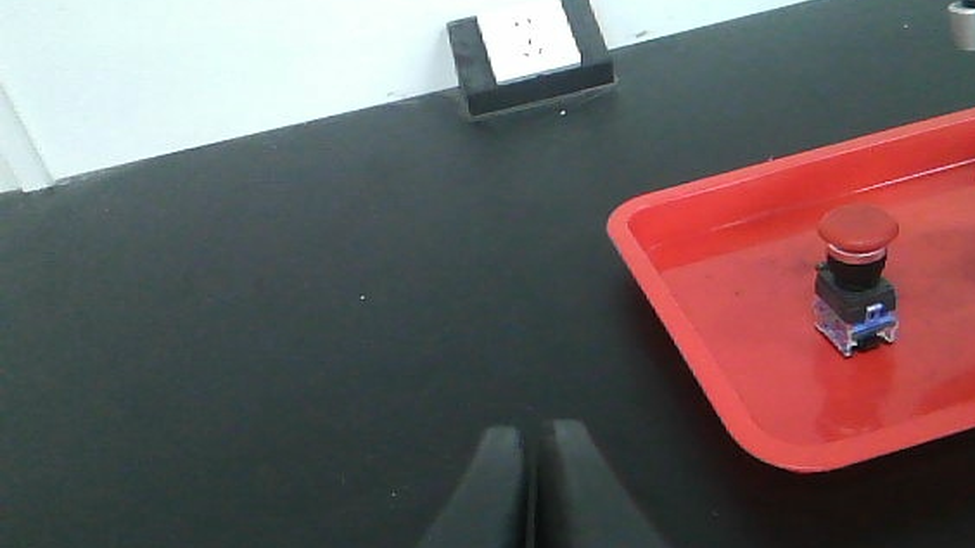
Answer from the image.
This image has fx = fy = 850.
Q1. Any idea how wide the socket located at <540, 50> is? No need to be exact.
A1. 0.15 meters

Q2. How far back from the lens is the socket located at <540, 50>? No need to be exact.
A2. 0.83 meters

